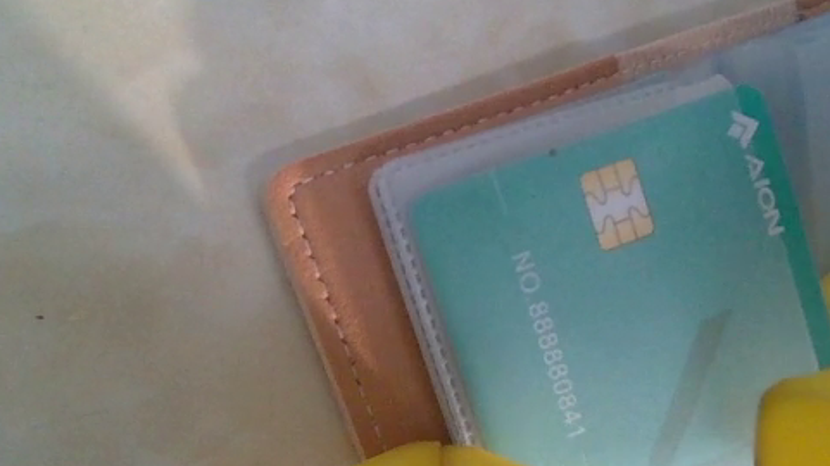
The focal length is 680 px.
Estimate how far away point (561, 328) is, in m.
0.093
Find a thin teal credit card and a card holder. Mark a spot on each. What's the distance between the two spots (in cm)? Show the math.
Thin teal credit card: at (625, 282), depth ≈ 9.4 cm
Card holder: at (321, 218), depth ≈ 9.2 cm
Offset across the image ≈ 4.3 cm
Depth offset = 9.4 - 9.2 = 0.2 cm
Straight-line distance = √(offset across the image² + depth offset²) = √(4.3² + 0.2²) = 4.3 cm
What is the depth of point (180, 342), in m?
0.085
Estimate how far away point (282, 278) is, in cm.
9.0
